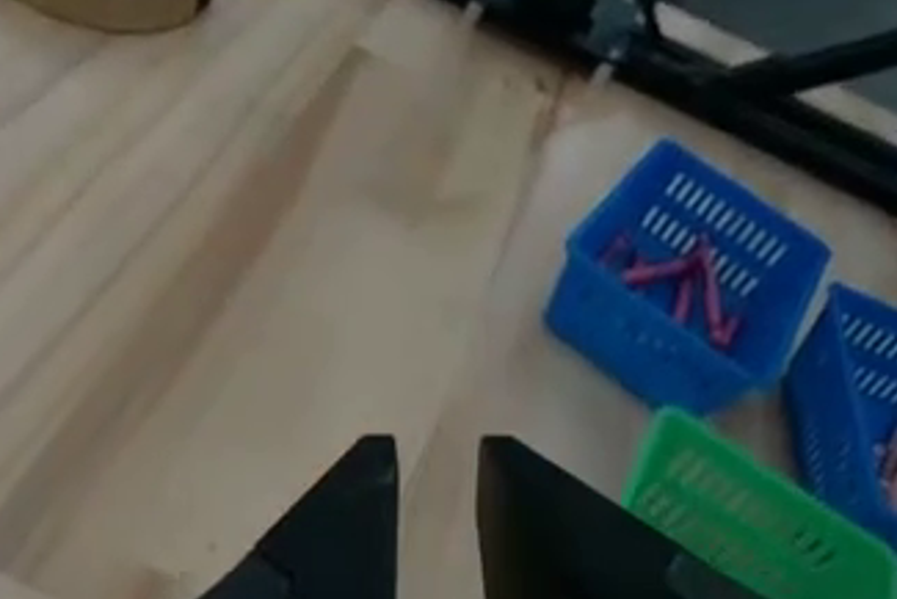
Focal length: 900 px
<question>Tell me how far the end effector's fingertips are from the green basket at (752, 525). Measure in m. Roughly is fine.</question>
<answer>approx. 0.32 meters</answer>
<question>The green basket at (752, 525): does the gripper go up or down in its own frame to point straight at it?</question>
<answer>down</answer>
